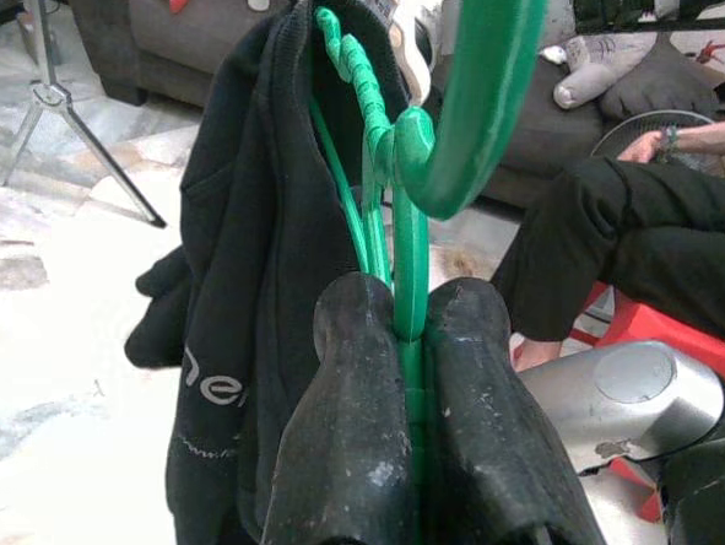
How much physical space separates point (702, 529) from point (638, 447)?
0.07 m

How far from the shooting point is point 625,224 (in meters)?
0.76

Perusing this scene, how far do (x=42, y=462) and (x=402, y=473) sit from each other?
0.99m

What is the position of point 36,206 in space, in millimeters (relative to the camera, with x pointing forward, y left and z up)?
(1218, 809, 162)

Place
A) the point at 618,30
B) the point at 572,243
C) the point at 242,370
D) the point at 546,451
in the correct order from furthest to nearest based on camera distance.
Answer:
the point at 572,243 → the point at 618,30 → the point at 242,370 → the point at 546,451

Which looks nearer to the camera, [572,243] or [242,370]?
[242,370]

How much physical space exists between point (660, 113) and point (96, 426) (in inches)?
52.89

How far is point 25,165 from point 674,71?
164.8cm

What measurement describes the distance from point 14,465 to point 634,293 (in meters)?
1.07

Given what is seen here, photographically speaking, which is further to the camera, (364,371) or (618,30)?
(618,30)

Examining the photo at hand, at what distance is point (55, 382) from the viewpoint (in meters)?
0.92

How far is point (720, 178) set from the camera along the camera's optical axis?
77.5cm

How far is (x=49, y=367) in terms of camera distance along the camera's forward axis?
941 mm

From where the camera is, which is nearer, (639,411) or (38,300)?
(639,411)

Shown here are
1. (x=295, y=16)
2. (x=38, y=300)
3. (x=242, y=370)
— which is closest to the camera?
(x=295, y=16)

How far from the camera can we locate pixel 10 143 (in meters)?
1.36

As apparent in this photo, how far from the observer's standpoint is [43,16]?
0.99 metres

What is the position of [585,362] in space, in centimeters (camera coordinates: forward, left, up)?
(37.0, -16.9, -6.9)

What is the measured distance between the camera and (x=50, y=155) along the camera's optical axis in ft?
4.48

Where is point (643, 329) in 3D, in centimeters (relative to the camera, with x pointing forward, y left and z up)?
(77.3, -44.6, -9.1)

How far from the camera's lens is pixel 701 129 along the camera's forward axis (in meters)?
0.83

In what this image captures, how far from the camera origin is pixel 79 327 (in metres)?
1.01

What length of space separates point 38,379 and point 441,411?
1.07 meters
